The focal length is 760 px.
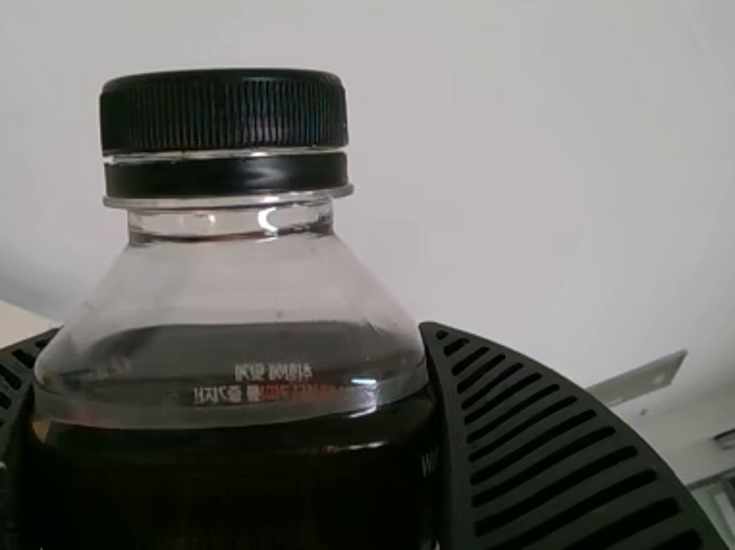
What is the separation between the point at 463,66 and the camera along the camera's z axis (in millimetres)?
713

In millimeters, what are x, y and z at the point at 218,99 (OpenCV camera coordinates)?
(-19, -23, 97)

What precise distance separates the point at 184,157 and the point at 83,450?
1.55 inches

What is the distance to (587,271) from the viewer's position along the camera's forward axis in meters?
1.159

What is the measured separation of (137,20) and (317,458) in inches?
21.70

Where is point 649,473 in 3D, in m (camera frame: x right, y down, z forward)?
(0.033, 0.024, 0.090)

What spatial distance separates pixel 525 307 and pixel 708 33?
0.518 m

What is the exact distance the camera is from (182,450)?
8.7 cm

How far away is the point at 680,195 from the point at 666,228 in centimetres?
8.3

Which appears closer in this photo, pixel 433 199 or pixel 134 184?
pixel 134 184

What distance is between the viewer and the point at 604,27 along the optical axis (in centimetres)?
73.1

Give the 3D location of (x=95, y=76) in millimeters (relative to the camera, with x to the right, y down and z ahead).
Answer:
(-219, -160, 595)

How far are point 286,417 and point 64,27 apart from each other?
21.68 inches

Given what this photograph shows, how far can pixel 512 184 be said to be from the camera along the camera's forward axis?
899 mm

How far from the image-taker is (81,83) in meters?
0.600

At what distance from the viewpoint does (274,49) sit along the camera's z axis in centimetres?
62.4

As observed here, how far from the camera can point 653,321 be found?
1419mm

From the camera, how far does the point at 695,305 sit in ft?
4.665

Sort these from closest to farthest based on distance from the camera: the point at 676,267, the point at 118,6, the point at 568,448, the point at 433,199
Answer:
the point at 568,448 < the point at 118,6 < the point at 433,199 < the point at 676,267

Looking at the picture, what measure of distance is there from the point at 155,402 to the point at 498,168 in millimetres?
804

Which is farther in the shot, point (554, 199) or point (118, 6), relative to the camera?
point (554, 199)

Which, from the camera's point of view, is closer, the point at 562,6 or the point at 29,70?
the point at 29,70

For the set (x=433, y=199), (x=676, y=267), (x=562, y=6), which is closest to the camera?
(x=562, y=6)
